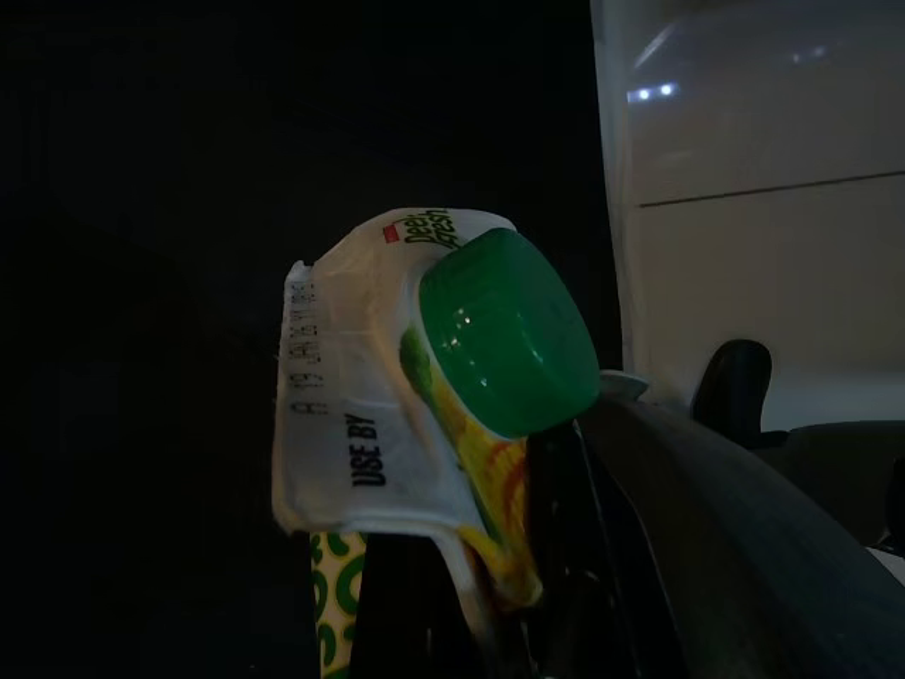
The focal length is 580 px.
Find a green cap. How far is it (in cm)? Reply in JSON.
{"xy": [504, 326], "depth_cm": 6.7}
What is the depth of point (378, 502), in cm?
6.2
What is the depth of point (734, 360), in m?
0.64
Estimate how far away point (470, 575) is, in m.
0.06
